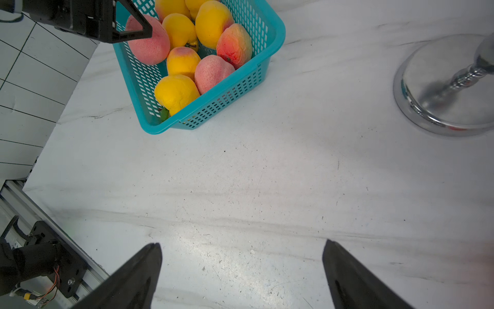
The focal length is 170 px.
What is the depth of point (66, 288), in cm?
36.5
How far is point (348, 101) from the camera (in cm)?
30.5
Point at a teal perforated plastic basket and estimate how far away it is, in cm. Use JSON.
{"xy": [253, 13], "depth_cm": 29.2}
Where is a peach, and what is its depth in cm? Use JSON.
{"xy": [213, 69], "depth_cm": 30.0}
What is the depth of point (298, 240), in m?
0.282
